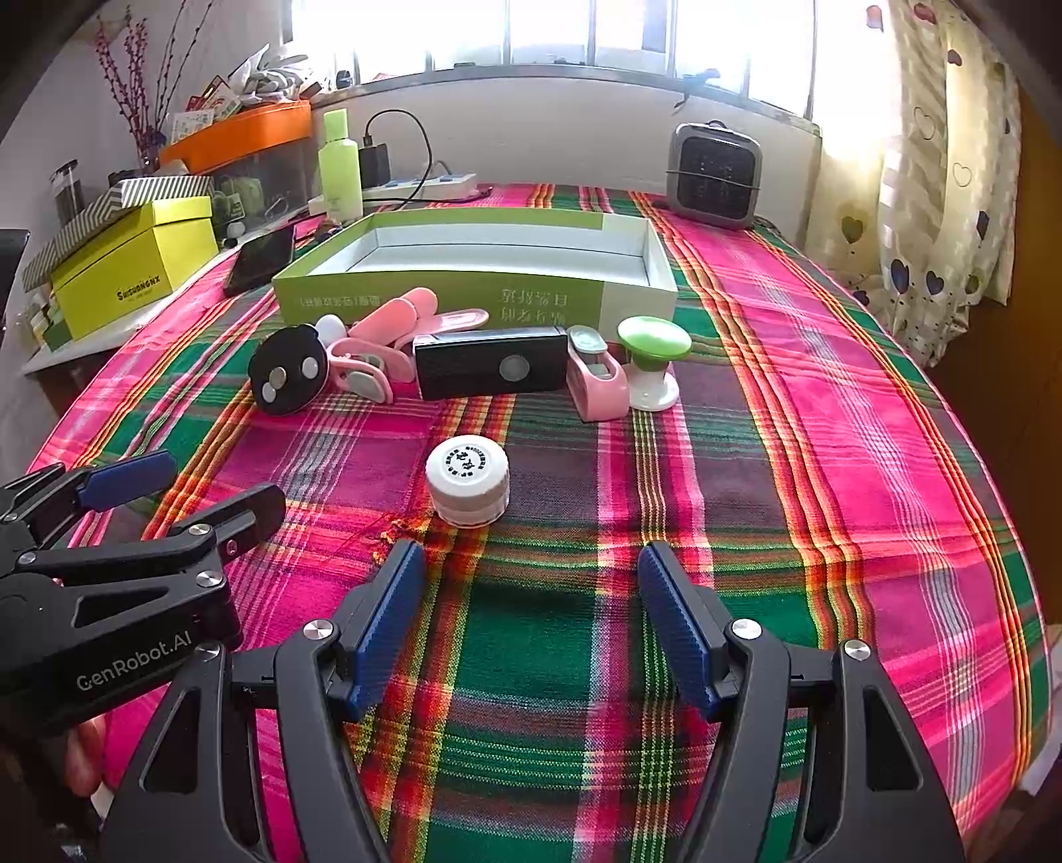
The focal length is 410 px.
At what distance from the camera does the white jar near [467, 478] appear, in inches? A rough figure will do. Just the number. 5
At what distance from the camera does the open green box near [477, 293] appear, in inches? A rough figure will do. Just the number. 8
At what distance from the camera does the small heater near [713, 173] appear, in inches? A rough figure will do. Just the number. 15
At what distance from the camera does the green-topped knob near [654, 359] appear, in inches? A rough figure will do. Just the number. 6
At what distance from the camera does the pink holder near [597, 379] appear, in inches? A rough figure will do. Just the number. 6
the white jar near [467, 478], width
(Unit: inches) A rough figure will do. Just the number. 1
